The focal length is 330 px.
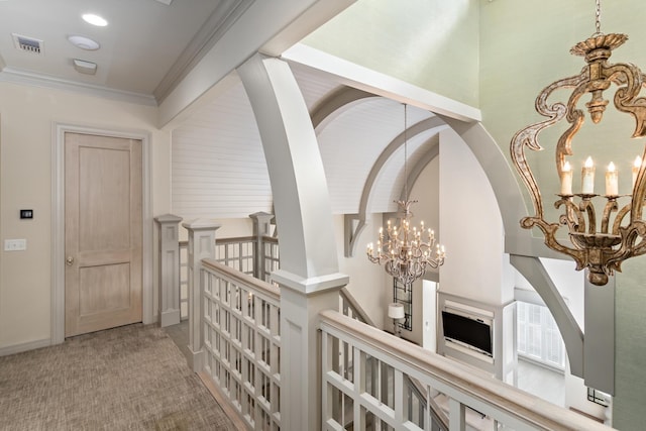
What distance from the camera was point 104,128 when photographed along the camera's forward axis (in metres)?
3.32

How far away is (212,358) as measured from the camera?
2.57m

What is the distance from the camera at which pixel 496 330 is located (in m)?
5.14

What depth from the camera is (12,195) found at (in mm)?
2900

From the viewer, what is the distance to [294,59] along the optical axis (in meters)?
1.87

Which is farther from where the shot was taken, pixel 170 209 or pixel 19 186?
pixel 170 209

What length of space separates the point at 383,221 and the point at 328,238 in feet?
22.1

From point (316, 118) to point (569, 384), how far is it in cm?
623

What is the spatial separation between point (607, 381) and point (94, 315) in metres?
4.86

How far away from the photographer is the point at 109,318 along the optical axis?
3.43 meters

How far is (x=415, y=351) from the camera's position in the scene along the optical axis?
1.13m

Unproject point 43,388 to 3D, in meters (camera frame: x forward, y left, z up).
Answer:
(2.40, 2.06, -1.27)

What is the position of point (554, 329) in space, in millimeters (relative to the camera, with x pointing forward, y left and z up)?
(6598, -4696, -2312)

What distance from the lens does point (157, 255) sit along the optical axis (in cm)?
365

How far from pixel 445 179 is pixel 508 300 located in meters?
2.18

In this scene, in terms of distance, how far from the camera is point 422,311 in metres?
7.78

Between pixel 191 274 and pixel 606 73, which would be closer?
pixel 606 73

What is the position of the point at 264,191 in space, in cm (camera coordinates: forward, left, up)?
(472, 84, 35)

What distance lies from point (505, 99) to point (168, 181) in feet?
12.3

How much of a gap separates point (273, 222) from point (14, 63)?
3559 millimetres

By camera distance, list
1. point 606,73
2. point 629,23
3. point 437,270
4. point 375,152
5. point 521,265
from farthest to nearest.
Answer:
1. point 437,270
2. point 375,152
3. point 521,265
4. point 629,23
5. point 606,73

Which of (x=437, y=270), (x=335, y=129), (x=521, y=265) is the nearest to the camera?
(x=521, y=265)

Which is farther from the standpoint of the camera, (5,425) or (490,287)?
(490,287)
